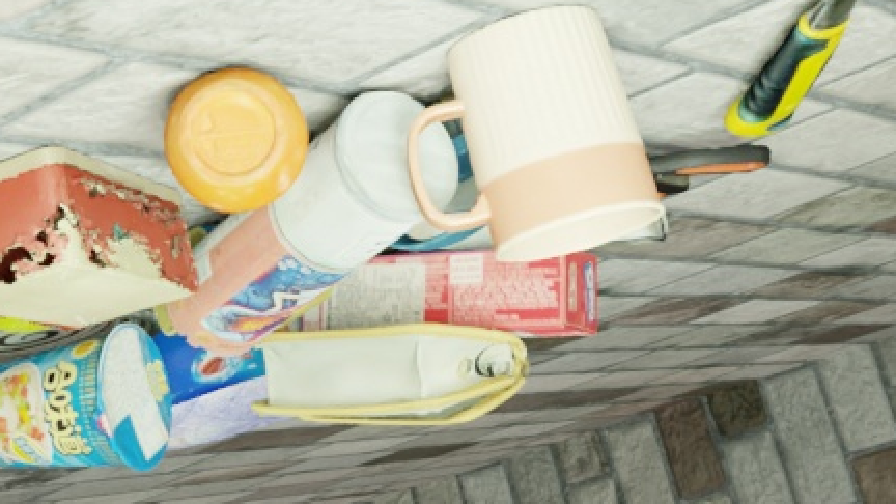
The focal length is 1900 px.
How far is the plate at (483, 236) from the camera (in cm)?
117.9
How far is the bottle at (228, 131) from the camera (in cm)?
92.6
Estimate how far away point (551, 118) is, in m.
0.891
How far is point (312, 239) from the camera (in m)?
0.999
